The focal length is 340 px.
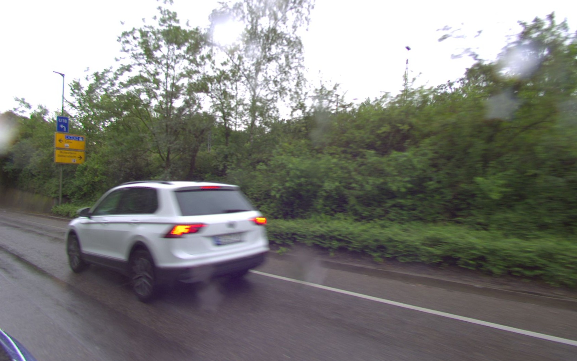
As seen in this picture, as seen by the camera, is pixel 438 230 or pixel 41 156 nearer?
pixel 438 230

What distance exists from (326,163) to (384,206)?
2.06 m

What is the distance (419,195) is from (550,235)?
7.87ft

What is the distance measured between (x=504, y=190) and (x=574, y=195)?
979 millimetres

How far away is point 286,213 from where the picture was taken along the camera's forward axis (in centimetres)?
401

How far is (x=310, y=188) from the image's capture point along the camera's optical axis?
29.6 feet

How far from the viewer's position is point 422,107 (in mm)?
9157

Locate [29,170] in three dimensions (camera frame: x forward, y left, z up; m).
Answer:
(25.17, 18.95, 0.70)

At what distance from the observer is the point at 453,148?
25.6ft

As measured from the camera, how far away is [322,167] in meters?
8.73

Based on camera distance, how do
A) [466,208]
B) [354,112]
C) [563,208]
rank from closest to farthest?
[563,208] < [466,208] < [354,112]

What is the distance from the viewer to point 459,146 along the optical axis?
7596mm

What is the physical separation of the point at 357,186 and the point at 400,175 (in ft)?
3.87

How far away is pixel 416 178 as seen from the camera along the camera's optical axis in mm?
7124

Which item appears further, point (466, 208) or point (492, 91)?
point (466, 208)

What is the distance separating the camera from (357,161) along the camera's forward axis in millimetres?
8752

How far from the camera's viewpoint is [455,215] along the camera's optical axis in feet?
21.8

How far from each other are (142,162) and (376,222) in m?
13.4

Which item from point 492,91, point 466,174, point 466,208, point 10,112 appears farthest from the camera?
point 10,112

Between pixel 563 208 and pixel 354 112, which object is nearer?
pixel 563 208

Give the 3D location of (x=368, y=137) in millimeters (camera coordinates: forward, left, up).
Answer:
(9033, -2130, 1098)

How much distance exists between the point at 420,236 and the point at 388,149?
406cm

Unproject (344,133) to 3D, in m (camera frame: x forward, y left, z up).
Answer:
(11.12, -1.82, 1.49)
